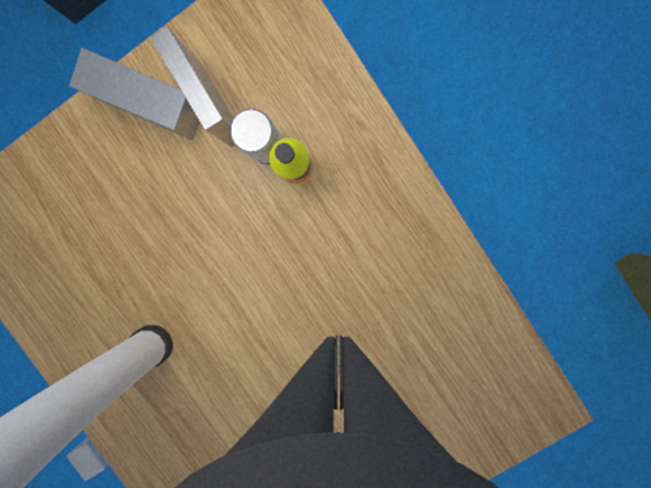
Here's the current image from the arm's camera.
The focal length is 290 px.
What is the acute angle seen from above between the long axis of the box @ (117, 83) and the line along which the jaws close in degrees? 23 degrees.
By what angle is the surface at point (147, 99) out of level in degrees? 0 degrees.
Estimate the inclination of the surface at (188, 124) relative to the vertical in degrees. 0 degrees.
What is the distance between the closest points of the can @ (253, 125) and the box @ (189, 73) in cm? 1.0 cm.
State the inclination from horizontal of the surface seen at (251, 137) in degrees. 0 degrees.
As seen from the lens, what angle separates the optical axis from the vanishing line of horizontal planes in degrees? 84 degrees.
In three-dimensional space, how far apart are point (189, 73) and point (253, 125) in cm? 12.8 cm.
